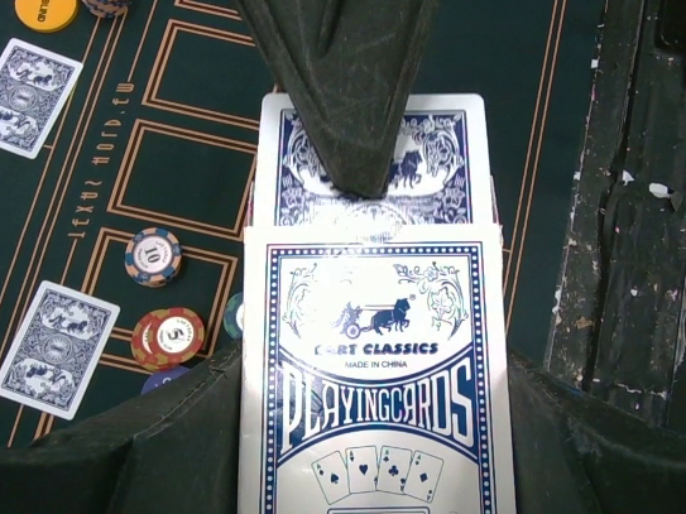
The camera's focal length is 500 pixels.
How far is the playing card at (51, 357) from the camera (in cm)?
35.4
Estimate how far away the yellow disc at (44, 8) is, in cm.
39.5
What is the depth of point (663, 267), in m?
0.40
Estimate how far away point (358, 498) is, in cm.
11.1
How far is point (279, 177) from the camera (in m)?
0.13
